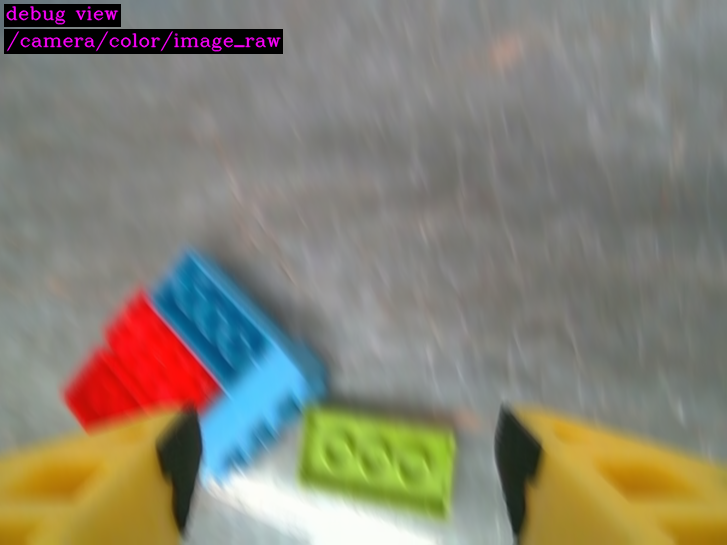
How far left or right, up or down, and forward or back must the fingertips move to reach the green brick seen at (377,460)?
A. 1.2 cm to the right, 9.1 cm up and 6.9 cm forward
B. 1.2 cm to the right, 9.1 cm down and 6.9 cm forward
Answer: B
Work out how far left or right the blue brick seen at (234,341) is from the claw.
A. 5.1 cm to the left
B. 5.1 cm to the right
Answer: A
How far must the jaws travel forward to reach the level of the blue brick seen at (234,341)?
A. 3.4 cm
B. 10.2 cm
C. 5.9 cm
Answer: B
